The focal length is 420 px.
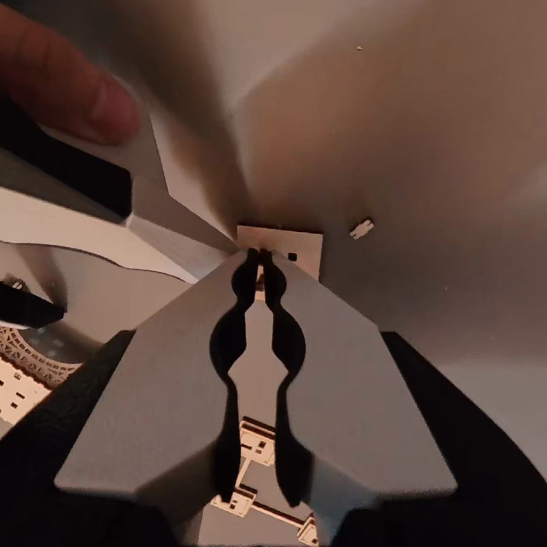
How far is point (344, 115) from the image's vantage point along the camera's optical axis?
5.22 inches

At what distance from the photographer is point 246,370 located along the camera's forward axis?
19.4cm

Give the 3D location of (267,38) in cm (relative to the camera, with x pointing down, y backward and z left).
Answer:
(-6.9, -12.7, 0.2)

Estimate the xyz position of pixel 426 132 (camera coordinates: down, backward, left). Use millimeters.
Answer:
(-42, -130, -46)

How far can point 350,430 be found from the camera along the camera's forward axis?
0.073 meters

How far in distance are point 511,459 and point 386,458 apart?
0.069 ft

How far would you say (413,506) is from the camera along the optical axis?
61 mm

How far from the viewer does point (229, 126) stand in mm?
141

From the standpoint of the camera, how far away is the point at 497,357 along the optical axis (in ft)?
0.533

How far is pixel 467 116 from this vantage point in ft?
0.413

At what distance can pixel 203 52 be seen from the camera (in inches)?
5.21

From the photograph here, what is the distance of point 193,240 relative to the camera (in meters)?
0.123

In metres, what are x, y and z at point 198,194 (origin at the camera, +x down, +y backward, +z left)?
(-0.029, -0.155, 0.028)
